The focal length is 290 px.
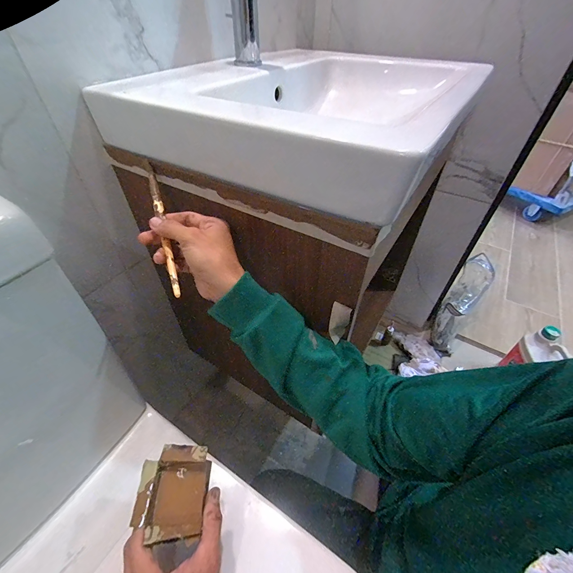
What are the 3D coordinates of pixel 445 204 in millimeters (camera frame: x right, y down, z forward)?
(479, -246, 860)

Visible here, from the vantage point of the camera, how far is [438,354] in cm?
106.6

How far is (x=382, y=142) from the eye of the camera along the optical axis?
0.560 meters

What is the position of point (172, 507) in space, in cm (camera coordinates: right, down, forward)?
(-12.6, 24.6, 31.8)

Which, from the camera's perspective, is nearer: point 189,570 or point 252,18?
point 189,570

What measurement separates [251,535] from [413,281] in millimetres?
941

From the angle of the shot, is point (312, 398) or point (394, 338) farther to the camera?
point (394, 338)

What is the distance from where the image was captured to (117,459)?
1.537ft

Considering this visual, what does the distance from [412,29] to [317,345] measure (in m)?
0.869

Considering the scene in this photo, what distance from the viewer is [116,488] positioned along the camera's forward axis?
43.9cm

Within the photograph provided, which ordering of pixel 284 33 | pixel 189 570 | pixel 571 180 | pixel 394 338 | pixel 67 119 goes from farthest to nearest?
pixel 571 180
pixel 394 338
pixel 284 33
pixel 67 119
pixel 189 570

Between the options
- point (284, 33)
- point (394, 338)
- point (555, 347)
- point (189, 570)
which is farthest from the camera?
point (394, 338)

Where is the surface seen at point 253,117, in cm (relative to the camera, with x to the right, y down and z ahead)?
(-6.0, -31.1, 52.7)

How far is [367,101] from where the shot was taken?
613 millimetres

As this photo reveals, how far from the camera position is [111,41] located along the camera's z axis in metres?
0.394

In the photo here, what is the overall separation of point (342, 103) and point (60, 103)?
52.3cm

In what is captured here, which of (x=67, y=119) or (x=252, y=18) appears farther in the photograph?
(x=252, y=18)

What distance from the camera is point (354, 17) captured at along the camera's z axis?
715 mm

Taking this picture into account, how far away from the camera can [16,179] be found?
1.198 ft

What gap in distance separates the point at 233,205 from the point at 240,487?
38.9 centimetres

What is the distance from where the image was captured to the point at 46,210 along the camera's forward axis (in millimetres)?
407

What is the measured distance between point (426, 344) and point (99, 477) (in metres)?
1.060

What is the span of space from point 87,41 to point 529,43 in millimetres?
776
